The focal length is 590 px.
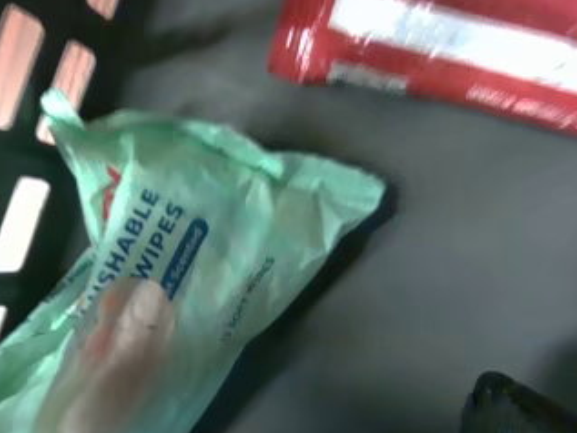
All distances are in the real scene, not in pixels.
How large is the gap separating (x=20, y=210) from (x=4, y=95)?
3.3 centimetres

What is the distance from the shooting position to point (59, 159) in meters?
0.145

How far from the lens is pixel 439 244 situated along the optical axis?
0.503ft

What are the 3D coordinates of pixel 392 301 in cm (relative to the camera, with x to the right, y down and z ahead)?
(2.5, 2.1, 15.4)

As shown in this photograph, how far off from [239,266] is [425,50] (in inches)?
2.54

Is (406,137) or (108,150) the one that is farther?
(406,137)

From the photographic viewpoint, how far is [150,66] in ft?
0.524

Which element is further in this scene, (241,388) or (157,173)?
(241,388)

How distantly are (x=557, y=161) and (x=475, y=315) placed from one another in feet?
0.134

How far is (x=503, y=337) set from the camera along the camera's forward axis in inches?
5.98

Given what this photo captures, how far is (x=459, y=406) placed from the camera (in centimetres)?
15.3

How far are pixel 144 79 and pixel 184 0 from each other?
2.4cm

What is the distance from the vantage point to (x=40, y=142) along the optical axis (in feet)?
0.449

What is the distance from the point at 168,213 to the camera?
0.121 metres

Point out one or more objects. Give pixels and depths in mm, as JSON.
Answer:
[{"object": "pale green wipes pack", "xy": [139, 326], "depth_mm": 122}]

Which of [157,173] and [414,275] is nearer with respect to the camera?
[157,173]

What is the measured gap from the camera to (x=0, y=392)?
13.0 centimetres

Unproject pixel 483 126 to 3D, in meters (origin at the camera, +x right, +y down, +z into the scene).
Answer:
(0.046, -0.022, 0.152)
